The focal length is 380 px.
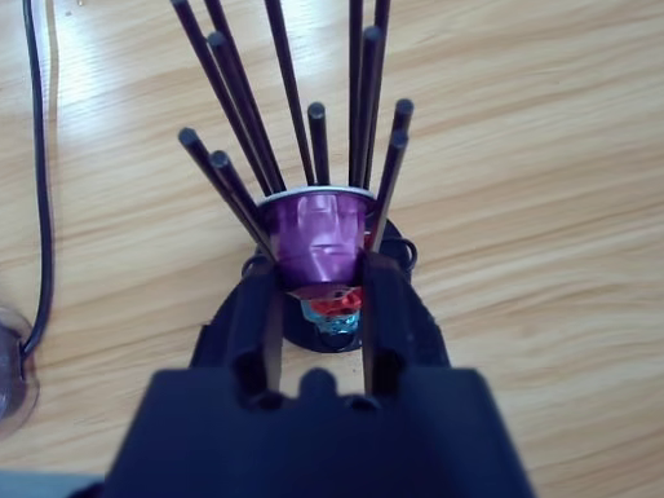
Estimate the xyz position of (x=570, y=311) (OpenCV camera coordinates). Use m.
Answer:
(0.160, 0.042, 0.259)

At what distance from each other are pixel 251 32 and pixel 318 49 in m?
0.06

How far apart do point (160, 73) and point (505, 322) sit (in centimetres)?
32.9

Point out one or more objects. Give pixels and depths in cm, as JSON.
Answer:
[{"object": "purple capsule", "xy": [317, 230], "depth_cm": 10.8}]

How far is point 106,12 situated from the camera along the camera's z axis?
344mm

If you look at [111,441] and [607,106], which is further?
[607,106]

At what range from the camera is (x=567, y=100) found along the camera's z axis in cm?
30.4

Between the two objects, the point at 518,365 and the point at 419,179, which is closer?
the point at 518,365

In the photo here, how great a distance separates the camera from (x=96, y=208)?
0.29 metres

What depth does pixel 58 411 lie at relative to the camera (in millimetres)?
248

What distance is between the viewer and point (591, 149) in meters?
0.29

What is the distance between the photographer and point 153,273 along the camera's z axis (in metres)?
0.28

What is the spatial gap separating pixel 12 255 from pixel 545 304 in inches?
15.25

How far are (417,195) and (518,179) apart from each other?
0.07 metres

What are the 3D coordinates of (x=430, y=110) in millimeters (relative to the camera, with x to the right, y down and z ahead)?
(75, -105, 306)

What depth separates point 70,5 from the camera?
0.35m

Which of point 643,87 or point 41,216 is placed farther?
point 643,87

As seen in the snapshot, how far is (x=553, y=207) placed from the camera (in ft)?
0.92
